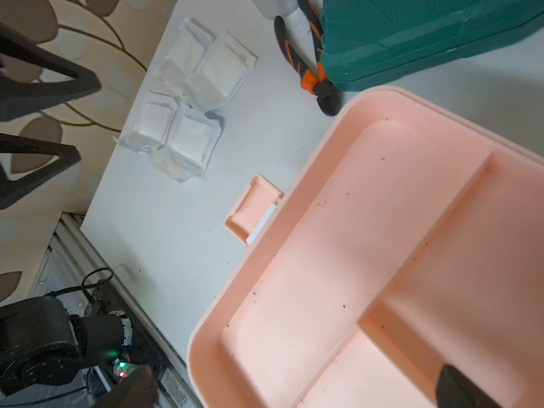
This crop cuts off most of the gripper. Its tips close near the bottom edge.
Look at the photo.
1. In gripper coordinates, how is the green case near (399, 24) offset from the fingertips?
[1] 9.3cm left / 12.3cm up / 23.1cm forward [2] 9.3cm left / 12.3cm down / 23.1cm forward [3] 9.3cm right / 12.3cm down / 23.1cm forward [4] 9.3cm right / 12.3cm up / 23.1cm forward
4
